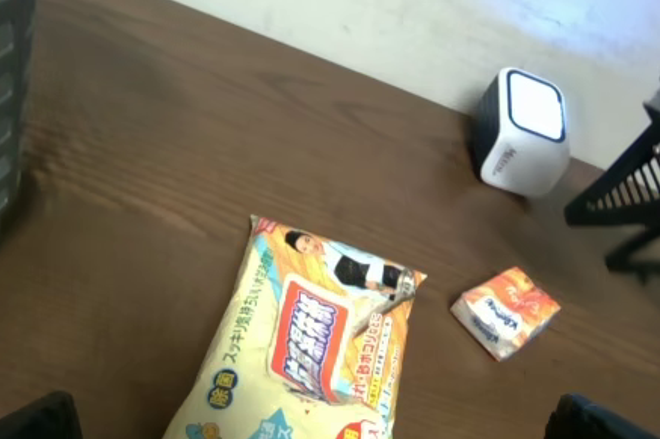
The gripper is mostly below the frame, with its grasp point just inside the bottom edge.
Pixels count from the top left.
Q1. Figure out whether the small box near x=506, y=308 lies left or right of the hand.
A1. right

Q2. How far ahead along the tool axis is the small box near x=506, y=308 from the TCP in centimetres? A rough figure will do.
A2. approx. 24 cm

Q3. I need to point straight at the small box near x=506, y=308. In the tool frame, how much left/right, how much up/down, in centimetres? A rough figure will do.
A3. 15 cm right and 13 cm down

